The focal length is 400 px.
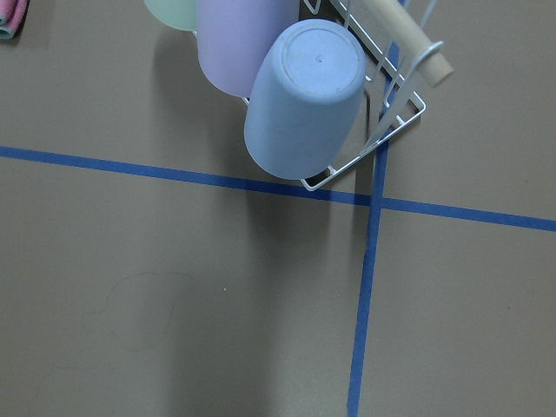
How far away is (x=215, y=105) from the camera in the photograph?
1.270 feet

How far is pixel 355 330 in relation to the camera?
357 mm

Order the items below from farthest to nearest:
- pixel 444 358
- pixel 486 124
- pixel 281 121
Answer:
pixel 486 124, pixel 444 358, pixel 281 121

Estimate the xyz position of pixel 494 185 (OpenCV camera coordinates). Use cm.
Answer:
(20.1, -2.0, 37.1)

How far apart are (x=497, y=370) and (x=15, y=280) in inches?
17.38

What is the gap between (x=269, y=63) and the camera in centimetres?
22.5

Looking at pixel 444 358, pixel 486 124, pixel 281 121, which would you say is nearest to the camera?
pixel 281 121

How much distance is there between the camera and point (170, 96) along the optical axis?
0.389 metres

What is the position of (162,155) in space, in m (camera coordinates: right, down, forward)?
(-0.111, -0.049, 0.382)

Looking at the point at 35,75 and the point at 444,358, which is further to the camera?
the point at 35,75

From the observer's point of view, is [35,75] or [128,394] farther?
[35,75]

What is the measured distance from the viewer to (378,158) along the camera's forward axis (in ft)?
1.237

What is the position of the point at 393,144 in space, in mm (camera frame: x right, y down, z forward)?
(109, -59, 378)

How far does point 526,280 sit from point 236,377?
0.274 meters

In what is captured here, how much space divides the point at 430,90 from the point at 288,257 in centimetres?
20.9

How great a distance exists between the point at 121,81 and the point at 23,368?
0.281 m

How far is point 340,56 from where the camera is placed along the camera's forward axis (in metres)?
0.225

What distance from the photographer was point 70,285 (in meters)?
0.367

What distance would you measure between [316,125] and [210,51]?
0.359 feet

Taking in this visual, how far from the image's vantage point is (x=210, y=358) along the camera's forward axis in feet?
1.169

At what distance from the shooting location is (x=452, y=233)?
0.366m

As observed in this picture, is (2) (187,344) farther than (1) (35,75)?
No

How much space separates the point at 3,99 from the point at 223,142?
0.731ft
